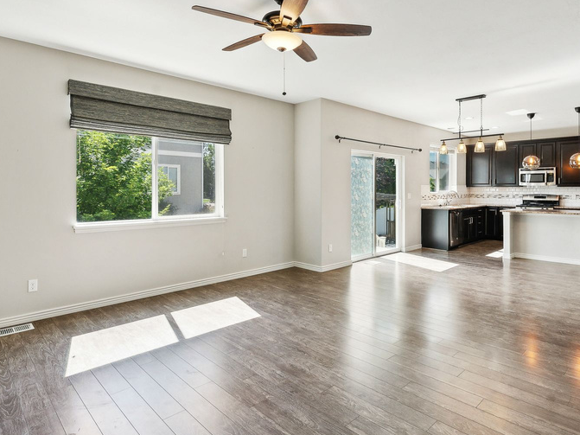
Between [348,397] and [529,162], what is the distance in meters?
6.69

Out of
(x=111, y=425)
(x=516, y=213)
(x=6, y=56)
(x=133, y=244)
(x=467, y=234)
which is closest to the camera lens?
(x=111, y=425)

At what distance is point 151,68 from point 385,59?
2.61 meters

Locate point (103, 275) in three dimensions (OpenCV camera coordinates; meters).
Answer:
(-1.99, 0.61, 4.17)

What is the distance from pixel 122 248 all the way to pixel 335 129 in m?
3.42

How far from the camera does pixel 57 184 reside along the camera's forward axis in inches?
150

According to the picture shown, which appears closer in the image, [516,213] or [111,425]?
[111,425]

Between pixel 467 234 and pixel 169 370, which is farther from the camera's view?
pixel 467 234

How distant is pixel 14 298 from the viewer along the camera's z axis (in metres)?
3.65

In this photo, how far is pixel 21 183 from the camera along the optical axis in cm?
360

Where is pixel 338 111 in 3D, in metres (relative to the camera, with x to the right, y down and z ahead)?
(0.77, -1.65, 5.77)

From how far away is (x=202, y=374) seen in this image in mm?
2714

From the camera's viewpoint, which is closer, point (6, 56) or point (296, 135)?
point (6, 56)

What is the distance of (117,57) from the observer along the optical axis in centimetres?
391

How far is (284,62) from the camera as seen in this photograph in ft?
13.0

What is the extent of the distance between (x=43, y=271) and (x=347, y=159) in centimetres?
427

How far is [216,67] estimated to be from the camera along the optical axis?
4.15 meters

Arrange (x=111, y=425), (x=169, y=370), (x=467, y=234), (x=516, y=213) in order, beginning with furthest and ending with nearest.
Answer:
(x=467, y=234) > (x=516, y=213) > (x=169, y=370) > (x=111, y=425)

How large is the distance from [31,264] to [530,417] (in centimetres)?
415

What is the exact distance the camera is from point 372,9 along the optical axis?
2.73m

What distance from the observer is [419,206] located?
7653 millimetres

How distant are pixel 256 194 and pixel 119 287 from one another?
215cm

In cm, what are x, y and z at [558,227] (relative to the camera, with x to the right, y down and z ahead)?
(450, 16, 613)
